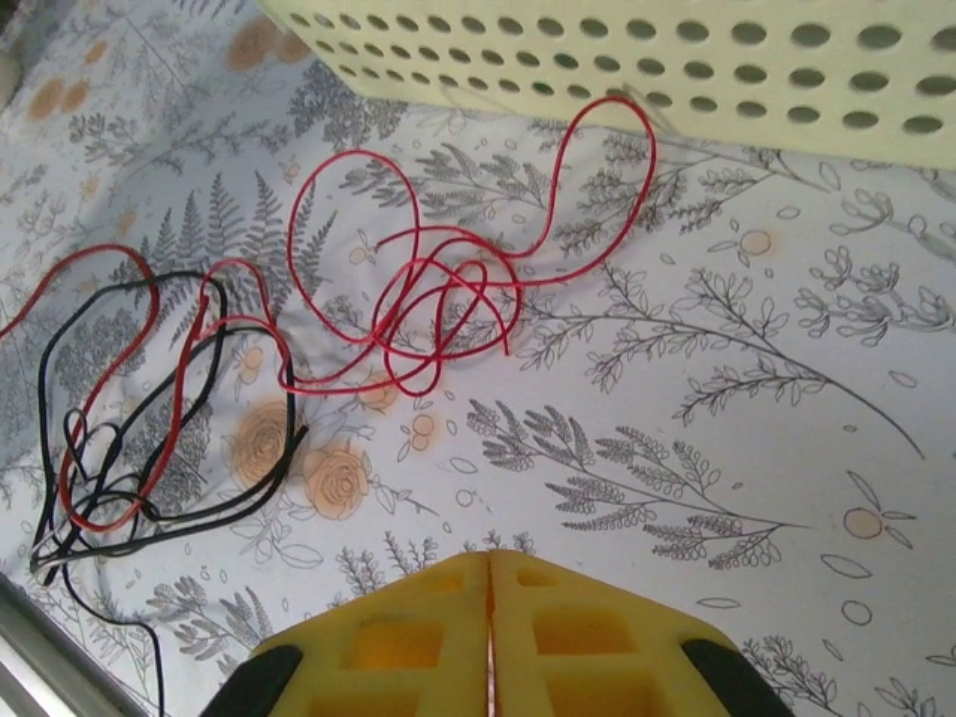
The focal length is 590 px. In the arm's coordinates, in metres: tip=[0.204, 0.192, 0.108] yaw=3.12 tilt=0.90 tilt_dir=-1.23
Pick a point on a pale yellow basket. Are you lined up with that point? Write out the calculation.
Pale yellow basket: pixel (852, 78)
Going straight down, the gripper lands at: (618, 585)
Gap right in the image ≈ 0.083 m
Gap up in the image ≈ 0.120 m
Image right, in the arm's axes = (cos(yaw), sin(yaw)) = (cos(3.12), sin(3.12)) = (-1.000, 0.022)
Image up, in the arm's axes = (-sin(yaw), cos(yaw)) = (-0.022, -1.000)
Move = gap right · image right + gap up · image up = 0.083 · (-1.000, 0.022) + 0.120 · (-0.022, -1.000) = (-0.086, -0.118) m
New position = tip + move = (0.204, 0.192) + (-0.086, -0.118) = (0.118, 0.074) m
Distance to move = √((-0.086)² + (-0.118)²) = 0.146 m
Lined up (within 0.02 m)? 0.146 ≥ 0.02, so no
